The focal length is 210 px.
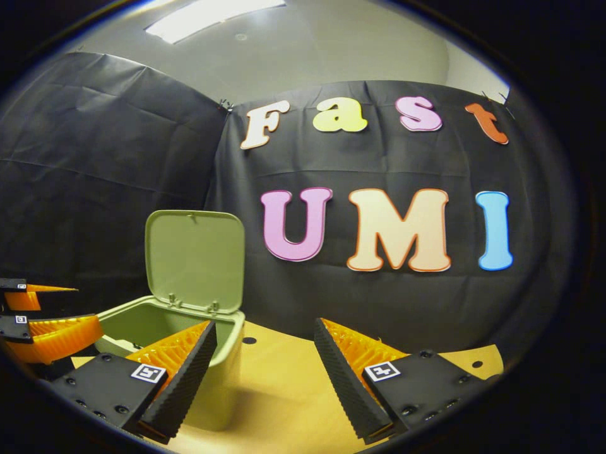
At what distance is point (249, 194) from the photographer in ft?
2.905

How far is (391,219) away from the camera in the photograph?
0.620 meters

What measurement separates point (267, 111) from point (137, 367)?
122.1cm

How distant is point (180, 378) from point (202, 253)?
0.255 metres

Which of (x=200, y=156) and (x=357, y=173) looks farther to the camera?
(x=200, y=156)

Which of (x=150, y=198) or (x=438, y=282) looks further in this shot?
(x=150, y=198)

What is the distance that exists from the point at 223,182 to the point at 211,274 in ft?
2.667

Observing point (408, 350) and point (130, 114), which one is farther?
point (130, 114)

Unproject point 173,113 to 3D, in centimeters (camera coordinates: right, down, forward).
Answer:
(-65.2, -74.7, 81.6)

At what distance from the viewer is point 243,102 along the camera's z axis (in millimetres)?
1164

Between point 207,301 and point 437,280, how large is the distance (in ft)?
2.037

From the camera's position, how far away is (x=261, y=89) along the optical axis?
1161 millimetres

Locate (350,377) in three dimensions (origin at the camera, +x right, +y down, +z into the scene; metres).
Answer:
(0.026, 0.075, 0.069)

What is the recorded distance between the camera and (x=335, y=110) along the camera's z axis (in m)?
0.812

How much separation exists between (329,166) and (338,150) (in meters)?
0.089

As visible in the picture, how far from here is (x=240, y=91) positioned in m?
1.188

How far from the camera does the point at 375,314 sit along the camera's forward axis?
58.4 centimetres

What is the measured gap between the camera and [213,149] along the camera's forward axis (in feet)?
3.525

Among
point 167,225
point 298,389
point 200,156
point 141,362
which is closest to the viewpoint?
point 141,362

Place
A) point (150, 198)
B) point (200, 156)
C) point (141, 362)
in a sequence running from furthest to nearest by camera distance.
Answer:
point (200, 156), point (150, 198), point (141, 362)

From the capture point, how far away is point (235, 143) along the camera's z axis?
1.009 metres

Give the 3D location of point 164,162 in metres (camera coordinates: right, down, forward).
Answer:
(-0.667, -0.396, 0.831)

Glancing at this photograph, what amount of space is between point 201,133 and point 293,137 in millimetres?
567
